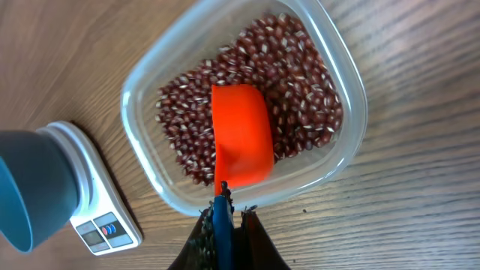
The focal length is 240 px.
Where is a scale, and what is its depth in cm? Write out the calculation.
Location: (106, 227)
Endpoints: (50, 123), (118, 251)
Apparent size = √((118 − 50)² + (251 − 123)²) = 145 px
True size ≈ 21.8 cm
Depth = focal length × true size ÷ apparent size = 240 × 21.8 ÷ 145 = 36.1 cm
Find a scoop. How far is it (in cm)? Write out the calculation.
Location: (244, 147)
Endpoints: (215, 140), (272, 138)
Apparent size = √((272 − 215)² + (140 − 138)²) = 57 px
True size ≈ 3.5 cm
Depth = focal length × true size ÷ apparent size = 240 × 3.5 ÷ 57 = 14.7 cm
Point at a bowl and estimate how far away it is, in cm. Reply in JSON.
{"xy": [208, 25], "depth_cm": 14.1}
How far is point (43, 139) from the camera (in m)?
0.32
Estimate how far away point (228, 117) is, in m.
0.15
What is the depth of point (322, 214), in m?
0.21
